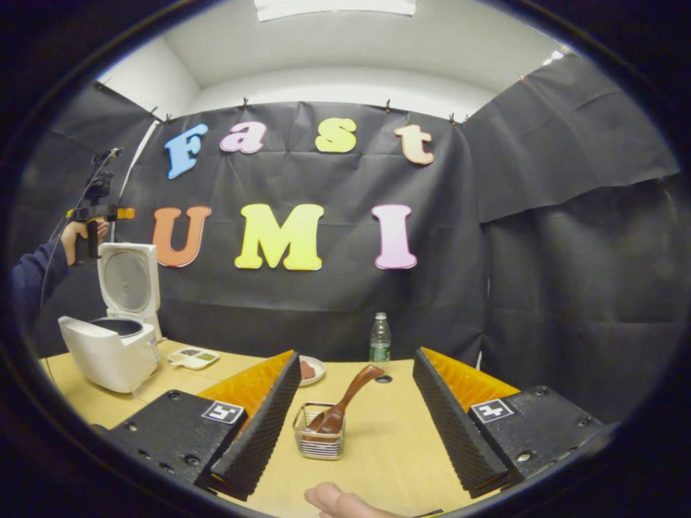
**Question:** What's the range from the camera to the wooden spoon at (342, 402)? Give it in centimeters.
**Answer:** I'd say 30.5 centimeters.

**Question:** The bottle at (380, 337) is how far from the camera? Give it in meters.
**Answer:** Its depth is about 0.638 meters.

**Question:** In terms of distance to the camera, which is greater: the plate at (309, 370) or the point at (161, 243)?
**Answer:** The point at (161, 243) is further away.

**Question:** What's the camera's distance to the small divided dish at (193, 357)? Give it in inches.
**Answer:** Roughly 23.2 inches.

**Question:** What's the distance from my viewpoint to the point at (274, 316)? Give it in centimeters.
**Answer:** The point at (274, 316) sits about 86.8 centimeters away.

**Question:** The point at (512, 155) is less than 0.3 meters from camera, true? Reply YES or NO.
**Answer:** NO

